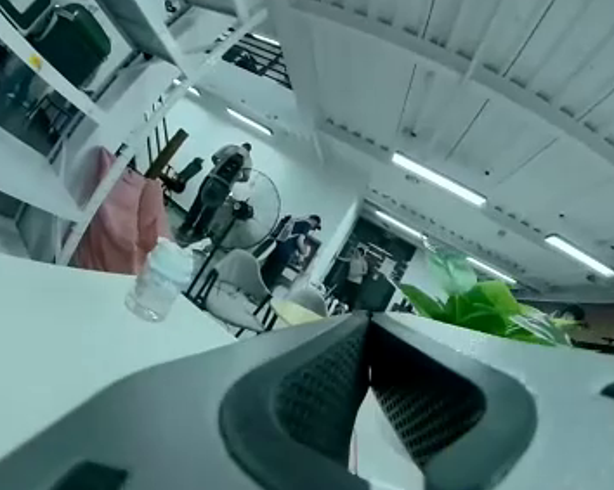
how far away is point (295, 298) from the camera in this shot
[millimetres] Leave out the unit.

2147

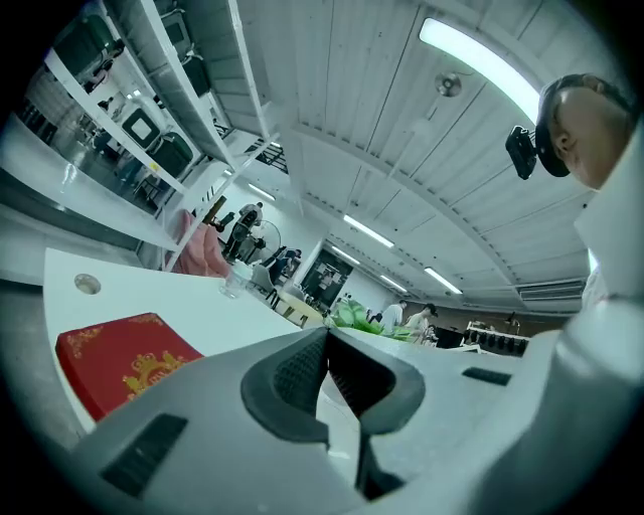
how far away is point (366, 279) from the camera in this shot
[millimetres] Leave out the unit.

4655

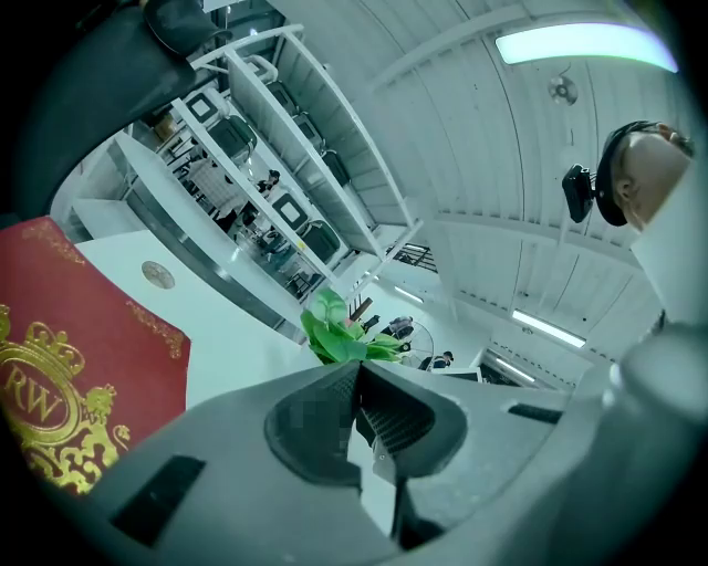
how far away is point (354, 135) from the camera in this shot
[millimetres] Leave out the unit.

1002

